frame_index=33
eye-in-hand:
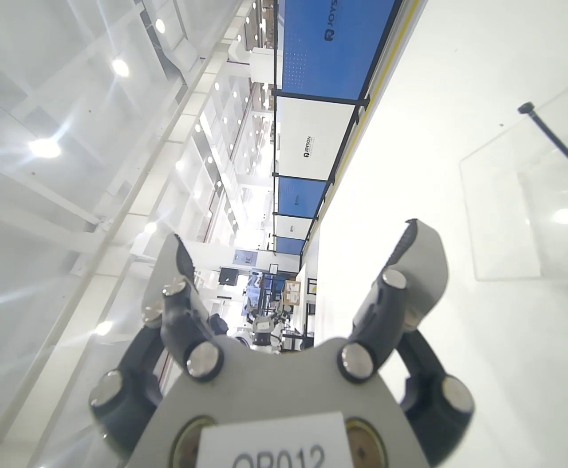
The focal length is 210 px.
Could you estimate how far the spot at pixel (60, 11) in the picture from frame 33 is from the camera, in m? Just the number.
2.53
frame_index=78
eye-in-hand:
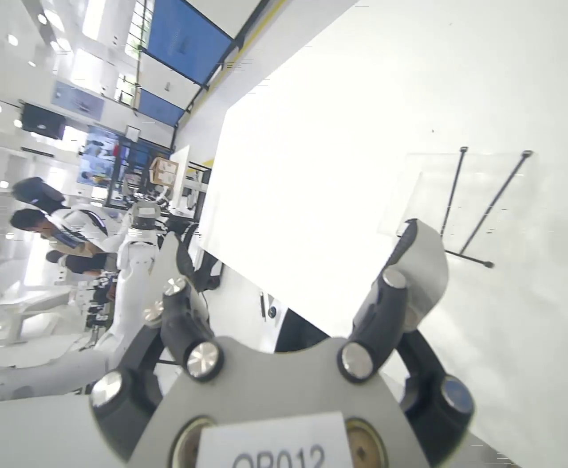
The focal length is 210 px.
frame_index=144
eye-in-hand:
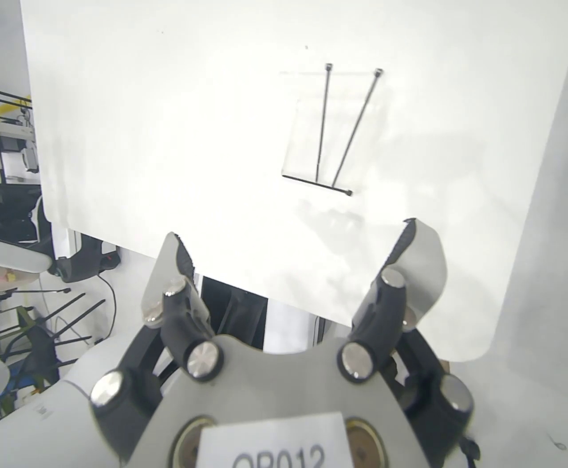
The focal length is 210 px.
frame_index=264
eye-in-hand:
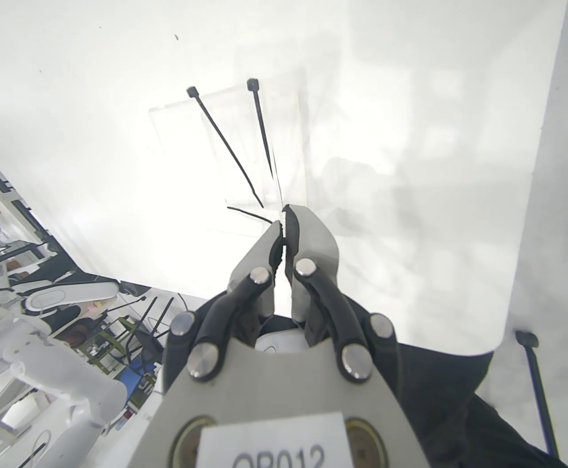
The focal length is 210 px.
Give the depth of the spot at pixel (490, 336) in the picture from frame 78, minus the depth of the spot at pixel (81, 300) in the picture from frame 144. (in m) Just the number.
-2.02
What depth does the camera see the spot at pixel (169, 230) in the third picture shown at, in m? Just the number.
0.33
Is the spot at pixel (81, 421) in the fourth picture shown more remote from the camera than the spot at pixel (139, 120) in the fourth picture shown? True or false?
true
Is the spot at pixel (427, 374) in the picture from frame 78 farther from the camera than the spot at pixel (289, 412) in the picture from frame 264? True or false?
true
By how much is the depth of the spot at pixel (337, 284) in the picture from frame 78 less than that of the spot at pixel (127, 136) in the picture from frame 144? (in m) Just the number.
0.06
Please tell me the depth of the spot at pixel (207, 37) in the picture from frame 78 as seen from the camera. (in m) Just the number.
2.55
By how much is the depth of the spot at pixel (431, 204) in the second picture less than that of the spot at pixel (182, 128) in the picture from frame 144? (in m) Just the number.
0.07
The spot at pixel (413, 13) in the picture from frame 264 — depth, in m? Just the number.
0.09
